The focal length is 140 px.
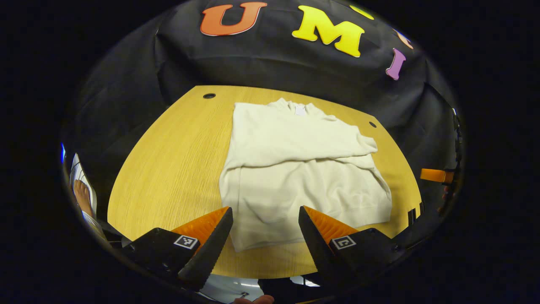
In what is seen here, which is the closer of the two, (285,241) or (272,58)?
(285,241)

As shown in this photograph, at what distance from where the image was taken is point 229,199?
0.728ft

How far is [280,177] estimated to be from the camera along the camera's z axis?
0.268 m

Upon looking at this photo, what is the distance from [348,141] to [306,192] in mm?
249

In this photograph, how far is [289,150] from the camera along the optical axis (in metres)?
0.310

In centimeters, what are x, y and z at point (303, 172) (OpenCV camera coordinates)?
(7.1, 4.5, 27.8)

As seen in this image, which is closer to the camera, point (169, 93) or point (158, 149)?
point (158, 149)

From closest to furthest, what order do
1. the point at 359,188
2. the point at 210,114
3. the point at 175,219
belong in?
the point at 175,219 < the point at 359,188 < the point at 210,114

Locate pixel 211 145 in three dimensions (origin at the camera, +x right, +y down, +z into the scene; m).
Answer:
(-0.140, -0.024, 0.303)

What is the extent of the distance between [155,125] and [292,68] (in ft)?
2.040

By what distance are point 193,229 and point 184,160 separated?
22.8 cm

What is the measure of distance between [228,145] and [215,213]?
218mm

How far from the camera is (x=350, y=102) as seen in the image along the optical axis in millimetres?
603

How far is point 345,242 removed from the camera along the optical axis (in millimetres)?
61

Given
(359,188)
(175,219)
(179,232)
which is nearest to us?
(179,232)

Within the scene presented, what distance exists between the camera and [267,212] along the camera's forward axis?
0.700 feet

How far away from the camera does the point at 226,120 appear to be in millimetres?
374

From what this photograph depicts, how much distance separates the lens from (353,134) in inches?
16.30

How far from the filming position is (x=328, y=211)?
0.728ft

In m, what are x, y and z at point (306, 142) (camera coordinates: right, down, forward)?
(0.095, -0.033, 0.335)

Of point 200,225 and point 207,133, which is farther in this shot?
point 207,133

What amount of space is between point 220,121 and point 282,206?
30.6cm

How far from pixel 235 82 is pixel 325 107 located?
45.3 centimetres
